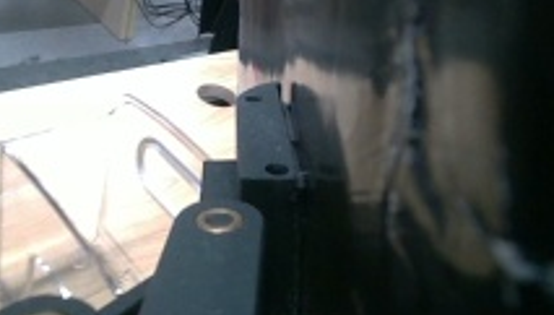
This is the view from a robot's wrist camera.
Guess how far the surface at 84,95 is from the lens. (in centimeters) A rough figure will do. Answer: 59cm
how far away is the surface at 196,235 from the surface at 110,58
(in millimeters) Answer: 1800mm
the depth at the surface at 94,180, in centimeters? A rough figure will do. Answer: 40cm
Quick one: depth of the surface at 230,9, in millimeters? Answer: 1708mm
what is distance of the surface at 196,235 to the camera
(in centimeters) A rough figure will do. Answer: 7cm
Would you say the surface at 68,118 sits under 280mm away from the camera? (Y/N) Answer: N
